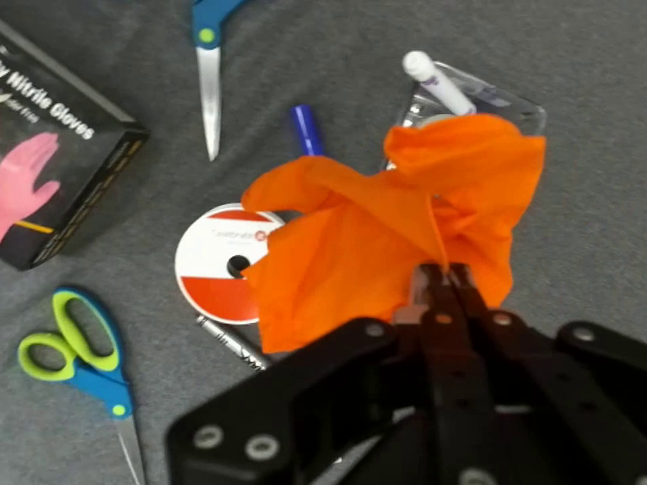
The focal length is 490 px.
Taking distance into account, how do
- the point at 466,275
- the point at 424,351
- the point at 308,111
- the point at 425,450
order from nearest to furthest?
1. the point at 425,450
2. the point at 424,351
3. the point at 466,275
4. the point at 308,111

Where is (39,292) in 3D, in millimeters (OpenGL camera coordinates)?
(-234, -41, -428)

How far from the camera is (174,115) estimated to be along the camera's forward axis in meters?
0.405

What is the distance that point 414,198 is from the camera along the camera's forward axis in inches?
6.62

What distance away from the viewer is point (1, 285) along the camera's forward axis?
1.390 feet

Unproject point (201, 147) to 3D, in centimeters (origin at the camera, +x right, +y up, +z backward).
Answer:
(-9.9, 7.8, -41.2)

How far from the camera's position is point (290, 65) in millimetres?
404

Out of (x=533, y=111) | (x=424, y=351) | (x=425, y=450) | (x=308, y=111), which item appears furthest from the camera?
(x=533, y=111)

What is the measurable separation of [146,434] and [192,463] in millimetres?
433

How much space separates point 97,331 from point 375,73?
32.2 centimetres

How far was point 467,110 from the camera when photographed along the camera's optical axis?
1.246ft

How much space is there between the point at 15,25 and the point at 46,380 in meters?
0.287

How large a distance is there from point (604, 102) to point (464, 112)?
15.8cm

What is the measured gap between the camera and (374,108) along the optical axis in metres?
0.417

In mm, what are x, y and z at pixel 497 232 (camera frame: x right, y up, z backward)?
(62, 4, -172)

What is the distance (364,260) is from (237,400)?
9.8 cm

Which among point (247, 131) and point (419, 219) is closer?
point (419, 219)

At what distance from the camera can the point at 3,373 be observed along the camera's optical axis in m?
0.441

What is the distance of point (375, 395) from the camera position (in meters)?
0.122

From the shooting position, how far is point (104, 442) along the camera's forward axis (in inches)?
18.24

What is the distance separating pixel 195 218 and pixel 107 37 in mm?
151

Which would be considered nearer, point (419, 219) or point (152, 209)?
point (419, 219)

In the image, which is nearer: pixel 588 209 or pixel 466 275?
pixel 466 275
